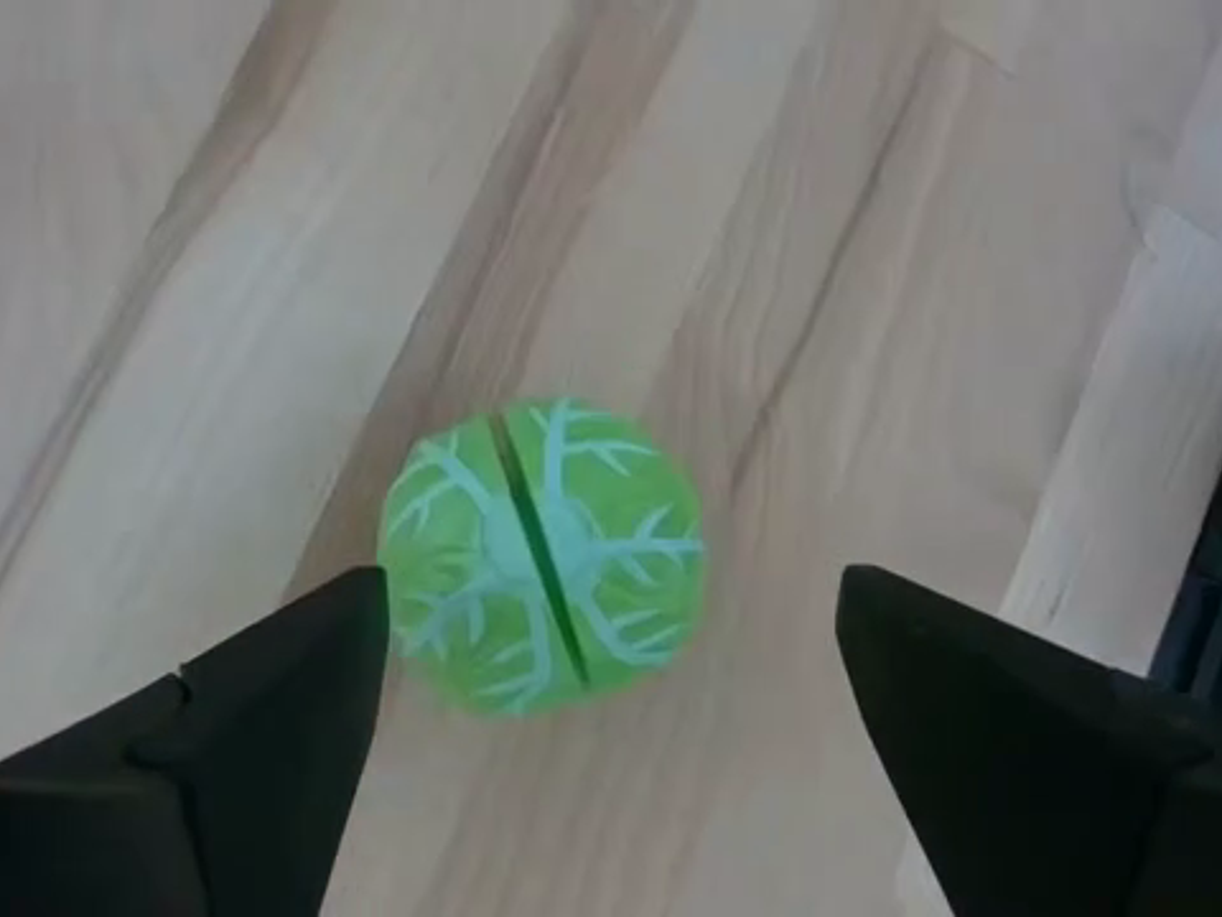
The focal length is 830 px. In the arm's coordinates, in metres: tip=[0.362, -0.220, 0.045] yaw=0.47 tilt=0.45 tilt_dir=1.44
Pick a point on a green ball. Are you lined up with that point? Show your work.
Green ball: pixel (540, 592)
Spot straight below the gripper: (603, 602)
Error right in the image ≈ -0.009 m
Error up in the image ≈ 0.002 m
Image right, in the arm's axes = (cos(yaw), sin(yaw)) = (cos(0.47), sin(0.47)) = (0.892, 0.453)
Image up, in the arm's axes = (-sin(yaw), cos(yaw)) = (-0.453, 0.892)
Move = error right × image right + error up × image up = -0.009 × (0.892, 0.453) + 0.002 × (-0.453, 0.892) = (-0.009, -0.002) m
Target = tip + move = (0.362, -0.220) + (-0.009, -0.002) = (0.353, -0.222) m
Length of the move = √((-0.009)² + (-0.002)²) = 0.009 m
Lined up (within 0.02 m)? 0.009 < 0.02, so yes
